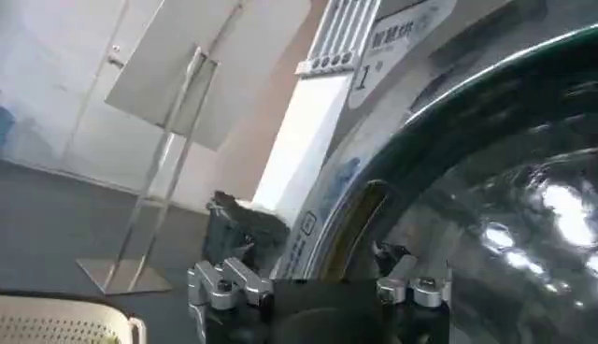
(1) Tell me how far into the scene the surface at <199, 47> sits, measured from the camera. Reply in plain English.
Solution: The surface at <199, 47> appears at a camera distance of 1.29 m.
(2) Tell me how far into the scene the surface at <177, 119> sits, measured from the camera. Reply in plain English.
Solution: The estimated depth of the surface at <177, 119> from the camera is 1.35 m.
(3) Distance from camera: which is greater, the surface at <100, 85> or the surface at <64, 240>? Reply in plain English.
Solution: Depth comparison of the surface at <100, 85> and the surface at <64, 240>: the farther is the surface at <100, 85>.
(4) Which is closer to where the photo was taken from, the surface at <266, 254> or the surface at <78, 17>? Reply in plain English.
Solution: Comparing the surface at <266, 254> and the surface at <78, 17>, the smaller distance from the camera belongs to the surface at <266, 254>.
(5) What's the range from the camera to the surface at <22, 274>? Reply in plain English.
Solution: Relative to the camera, the surface at <22, 274> sits at a depth of 1.10 m.
(6) how far the surface at <199, 47> from the surface at <78, 17>
Reply in plain English.
Solution: The 3D distance between the surface at <199, 47> and the surface at <78, 17> comes to 2.06 m.
